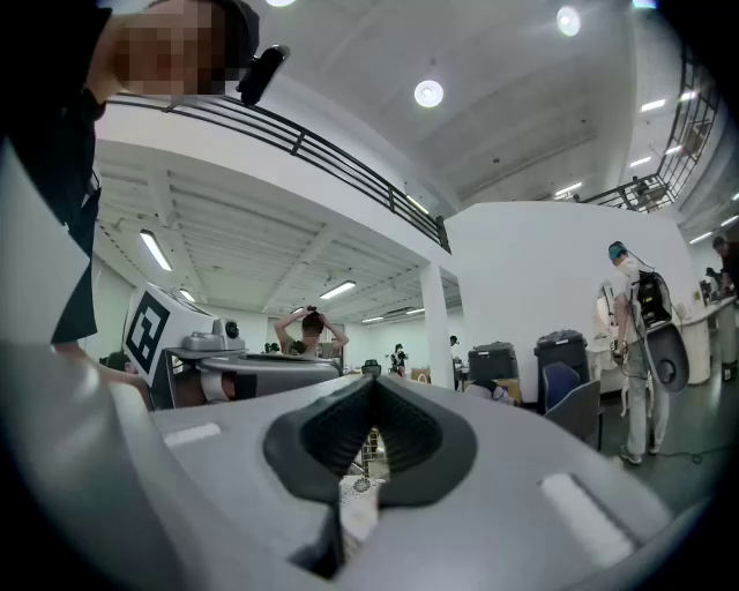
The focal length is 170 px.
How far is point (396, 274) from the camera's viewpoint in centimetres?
383.6

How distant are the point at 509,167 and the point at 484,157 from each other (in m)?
1.294

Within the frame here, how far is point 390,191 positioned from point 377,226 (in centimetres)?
127.6

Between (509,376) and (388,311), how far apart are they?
4.770m

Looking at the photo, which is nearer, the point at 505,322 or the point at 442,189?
the point at 505,322

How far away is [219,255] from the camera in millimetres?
2523

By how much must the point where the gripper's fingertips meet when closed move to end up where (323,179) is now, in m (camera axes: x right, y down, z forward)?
(-0.522, -1.286, 1.553)

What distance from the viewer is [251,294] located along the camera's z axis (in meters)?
4.451

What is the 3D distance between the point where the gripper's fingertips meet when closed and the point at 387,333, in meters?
6.869

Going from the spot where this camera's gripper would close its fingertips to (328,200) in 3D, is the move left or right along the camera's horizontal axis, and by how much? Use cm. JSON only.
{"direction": "left", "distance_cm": 44.7}

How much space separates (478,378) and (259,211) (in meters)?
3.483

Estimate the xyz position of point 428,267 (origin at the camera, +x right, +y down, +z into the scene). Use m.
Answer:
(0.889, -0.427, 2.706)

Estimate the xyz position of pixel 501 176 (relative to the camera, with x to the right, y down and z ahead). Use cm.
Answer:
(492.6, -452.9, 508.3)

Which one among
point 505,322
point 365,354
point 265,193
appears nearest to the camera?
point 265,193

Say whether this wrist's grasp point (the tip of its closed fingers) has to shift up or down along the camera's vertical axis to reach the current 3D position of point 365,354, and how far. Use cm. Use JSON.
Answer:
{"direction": "down", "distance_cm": 231.4}

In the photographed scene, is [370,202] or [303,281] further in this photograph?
[303,281]

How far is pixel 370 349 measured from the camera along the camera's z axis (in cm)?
668.0

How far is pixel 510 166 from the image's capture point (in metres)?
4.690

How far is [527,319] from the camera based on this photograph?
91.16 inches

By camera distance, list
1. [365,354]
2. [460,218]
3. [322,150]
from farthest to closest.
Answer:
1. [365,354]
2. [460,218]
3. [322,150]

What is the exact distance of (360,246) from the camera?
272.0cm

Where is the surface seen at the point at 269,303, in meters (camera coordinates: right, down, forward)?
(-3.021, 0.263, 4.698)

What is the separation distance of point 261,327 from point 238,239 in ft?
14.402

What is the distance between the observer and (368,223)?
1945mm

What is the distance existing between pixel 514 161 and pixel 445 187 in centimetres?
303.8

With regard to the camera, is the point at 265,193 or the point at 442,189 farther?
the point at 442,189

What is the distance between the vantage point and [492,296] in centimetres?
279.4
